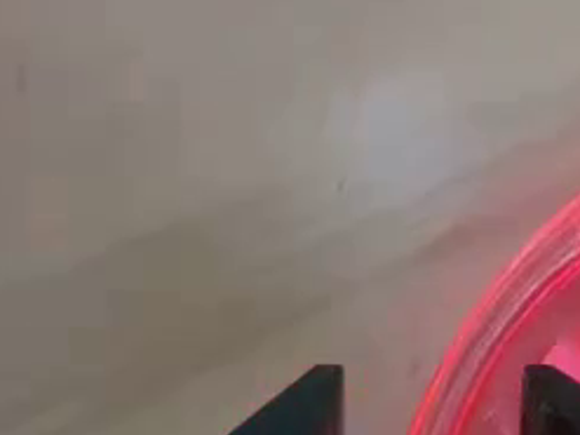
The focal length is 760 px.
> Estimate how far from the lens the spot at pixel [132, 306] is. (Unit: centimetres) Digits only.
11.8
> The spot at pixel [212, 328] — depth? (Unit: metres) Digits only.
0.122
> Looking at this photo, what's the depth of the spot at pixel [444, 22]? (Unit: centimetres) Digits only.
13.0
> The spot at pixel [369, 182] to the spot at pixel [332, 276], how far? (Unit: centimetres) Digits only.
1.7
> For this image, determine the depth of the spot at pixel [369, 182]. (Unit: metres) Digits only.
0.128
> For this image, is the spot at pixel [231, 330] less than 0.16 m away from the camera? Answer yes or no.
yes
